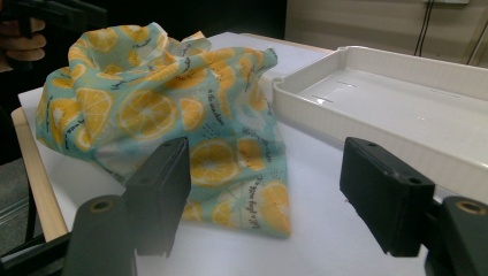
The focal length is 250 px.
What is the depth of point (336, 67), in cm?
42.4
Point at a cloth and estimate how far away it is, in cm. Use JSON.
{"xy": [150, 108], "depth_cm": 20.2}
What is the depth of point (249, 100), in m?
0.258
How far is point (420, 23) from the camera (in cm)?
126.0
